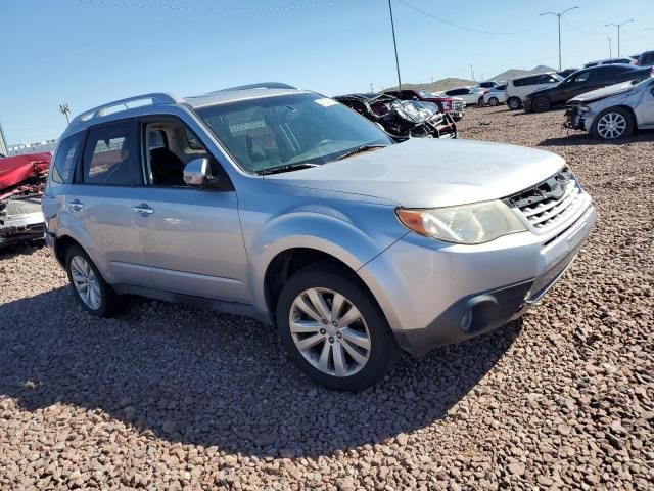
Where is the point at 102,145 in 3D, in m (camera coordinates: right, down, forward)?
(-1.93, -0.86, 4.53)

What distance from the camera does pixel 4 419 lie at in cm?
351

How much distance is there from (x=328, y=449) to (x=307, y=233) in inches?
44.8

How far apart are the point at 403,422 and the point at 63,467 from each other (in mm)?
1864

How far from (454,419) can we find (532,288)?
0.80 meters

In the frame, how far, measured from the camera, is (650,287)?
12.5ft

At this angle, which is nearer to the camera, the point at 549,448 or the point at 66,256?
the point at 549,448

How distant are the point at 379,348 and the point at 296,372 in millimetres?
825

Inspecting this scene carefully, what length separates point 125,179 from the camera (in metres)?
4.20

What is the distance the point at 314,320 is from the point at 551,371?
140 cm

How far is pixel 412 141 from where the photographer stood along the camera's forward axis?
4094 mm

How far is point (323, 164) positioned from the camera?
11.3 feet

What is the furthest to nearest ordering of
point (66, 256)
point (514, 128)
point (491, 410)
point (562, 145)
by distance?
point (514, 128) > point (562, 145) > point (66, 256) > point (491, 410)

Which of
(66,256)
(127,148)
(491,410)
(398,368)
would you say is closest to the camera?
(491,410)

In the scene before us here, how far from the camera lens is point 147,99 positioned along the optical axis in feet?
13.6

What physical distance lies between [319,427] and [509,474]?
101 cm

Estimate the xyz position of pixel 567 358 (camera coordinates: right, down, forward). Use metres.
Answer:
(1.42, 0.67, 3.11)

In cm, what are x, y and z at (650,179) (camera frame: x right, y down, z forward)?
(426, -87, 695)

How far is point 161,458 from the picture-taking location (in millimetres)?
2830

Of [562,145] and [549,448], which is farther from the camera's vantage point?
[562,145]

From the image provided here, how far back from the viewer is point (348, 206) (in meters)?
2.82

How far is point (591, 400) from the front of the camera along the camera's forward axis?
8.91ft

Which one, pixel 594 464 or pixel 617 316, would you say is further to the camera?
pixel 617 316
